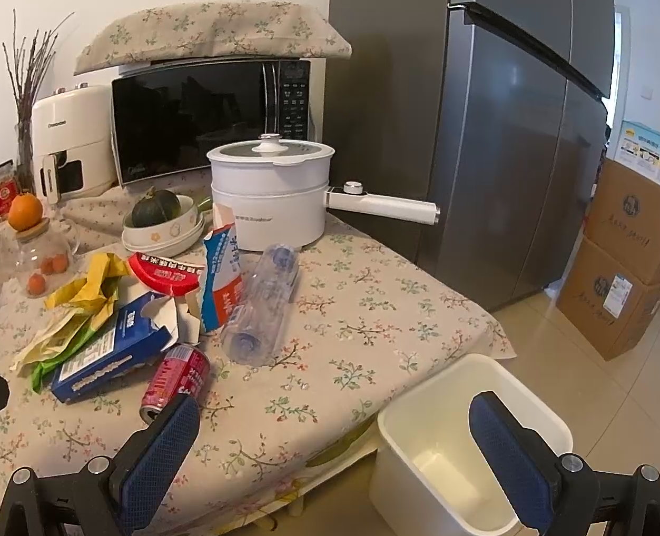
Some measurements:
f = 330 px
Question: how much further is the pot at <271, 196> than the torn carton at <220, 277> from the cam
Round it.
Answer: Roughly 13 centimetres.

Question: how much further is point <567, 365> than point <288, 232> from the cam
Round it.
Answer: Roughly 20 centimetres.

Question: how much further is point <261, 168> than point <75, 432> from the cam
Round it.
Answer: Roughly 25 centimetres.

Question: how much further is point <118, 77> than point <420, 514> from the cam
Round it.
Answer: Roughly 17 centimetres.

Question: Where along the depth axis is the bin at <471, 459>, counting from the camera? Round it.
Answer: Roughly 42 centimetres.

Question: Depth to point <264, 298>, please. Round it.
Answer: Roughly 40 centimetres.

Question: Judging from the image, how far is the bin at <471, 459> from the torn carton at <220, 277>? Round it.
Answer: Roughly 47 centimetres.

